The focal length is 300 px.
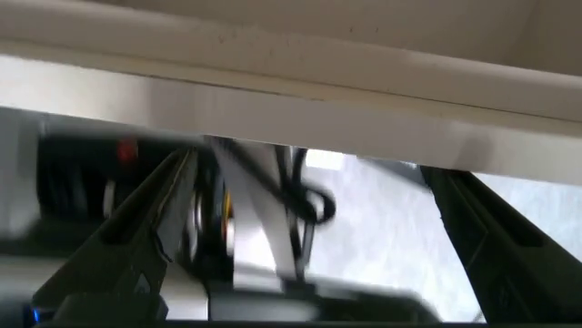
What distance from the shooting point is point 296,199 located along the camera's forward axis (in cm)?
55.5

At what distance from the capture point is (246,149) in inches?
19.74

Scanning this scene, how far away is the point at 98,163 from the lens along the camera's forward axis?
0.524 meters
